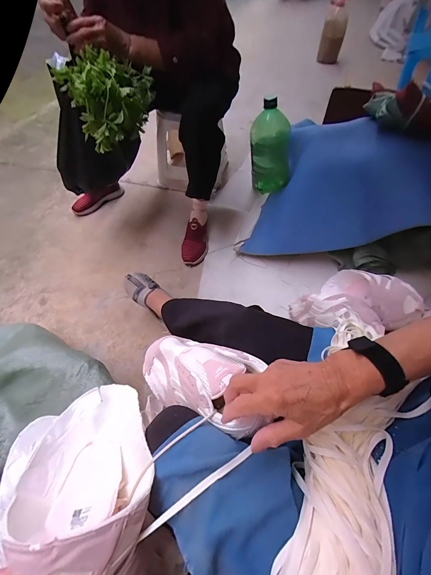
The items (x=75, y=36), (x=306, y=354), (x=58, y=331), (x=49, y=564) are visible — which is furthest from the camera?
(x=58, y=331)

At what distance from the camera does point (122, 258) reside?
1028mm

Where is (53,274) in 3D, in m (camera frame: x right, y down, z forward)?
(-0.580, -0.048, 0.981)

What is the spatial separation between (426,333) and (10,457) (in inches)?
22.94

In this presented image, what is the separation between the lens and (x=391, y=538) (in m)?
0.270

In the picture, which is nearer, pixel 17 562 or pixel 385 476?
pixel 17 562

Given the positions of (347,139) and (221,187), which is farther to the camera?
(221,187)

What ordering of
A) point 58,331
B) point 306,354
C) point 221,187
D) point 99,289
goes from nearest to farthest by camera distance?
point 306,354
point 58,331
point 99,289
point 221,187

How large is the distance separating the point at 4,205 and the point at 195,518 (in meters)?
1.531

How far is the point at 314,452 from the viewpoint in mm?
330

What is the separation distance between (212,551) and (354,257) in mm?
851

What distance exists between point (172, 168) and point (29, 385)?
98.2cm

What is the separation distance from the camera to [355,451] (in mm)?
326

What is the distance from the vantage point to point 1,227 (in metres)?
1.180

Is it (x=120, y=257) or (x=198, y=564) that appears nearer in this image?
(x=198, y=564)

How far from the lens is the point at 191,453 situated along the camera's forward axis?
325 millimetres

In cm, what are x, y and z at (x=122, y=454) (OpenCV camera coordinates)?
(-12.7, 22.9, 37.4)

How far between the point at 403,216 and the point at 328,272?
532 millimetres

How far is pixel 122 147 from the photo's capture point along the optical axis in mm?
931

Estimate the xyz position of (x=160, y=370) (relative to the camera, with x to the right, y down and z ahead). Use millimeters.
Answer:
(-95, 145, 478)

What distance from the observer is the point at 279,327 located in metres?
0.451

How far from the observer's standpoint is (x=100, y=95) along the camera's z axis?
653 mm

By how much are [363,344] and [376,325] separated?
0.432 metres
